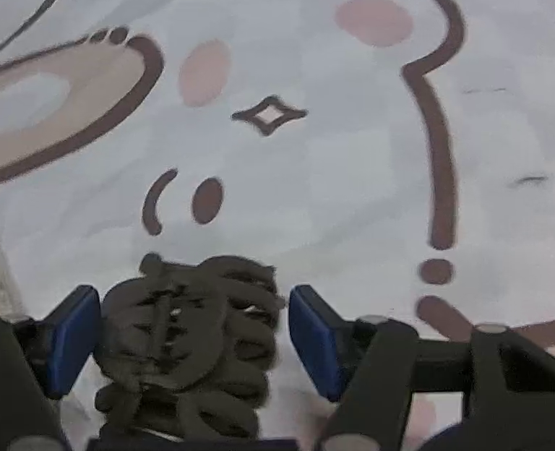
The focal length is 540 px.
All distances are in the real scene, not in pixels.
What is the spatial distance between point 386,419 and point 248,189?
0.19 m

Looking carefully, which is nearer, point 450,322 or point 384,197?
point 450,322

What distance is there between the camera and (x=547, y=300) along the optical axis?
0.21 metres

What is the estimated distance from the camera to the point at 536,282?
0.696 ft

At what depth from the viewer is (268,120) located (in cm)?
26.8

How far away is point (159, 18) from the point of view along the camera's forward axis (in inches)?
12.27

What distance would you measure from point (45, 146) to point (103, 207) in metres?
0.06

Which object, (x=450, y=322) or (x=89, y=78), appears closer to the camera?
(x=450, y=322)

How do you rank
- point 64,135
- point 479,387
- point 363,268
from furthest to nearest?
1. point 64,135
2. point 363,268
3. point 479,387

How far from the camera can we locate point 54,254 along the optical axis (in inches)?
9.51

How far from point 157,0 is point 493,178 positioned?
0.23 m

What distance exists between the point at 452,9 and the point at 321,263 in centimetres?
18.7

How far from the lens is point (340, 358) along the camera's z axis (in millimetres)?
106

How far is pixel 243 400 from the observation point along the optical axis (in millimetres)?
181

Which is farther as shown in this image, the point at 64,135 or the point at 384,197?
the point at 64,135

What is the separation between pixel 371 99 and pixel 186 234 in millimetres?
117

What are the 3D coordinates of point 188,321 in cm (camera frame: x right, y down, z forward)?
(-2.8, 3.2, 17.2)

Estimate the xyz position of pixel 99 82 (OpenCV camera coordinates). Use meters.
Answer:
(-0.104, -0.083, 0.295)

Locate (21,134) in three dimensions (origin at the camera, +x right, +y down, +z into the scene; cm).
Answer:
(-14.9, -5.2, 28.5)

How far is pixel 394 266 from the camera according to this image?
22.2cm

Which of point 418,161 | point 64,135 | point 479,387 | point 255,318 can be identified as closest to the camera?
point 479,387

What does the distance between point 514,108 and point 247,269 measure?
0.551 feet

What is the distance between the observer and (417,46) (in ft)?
0.94
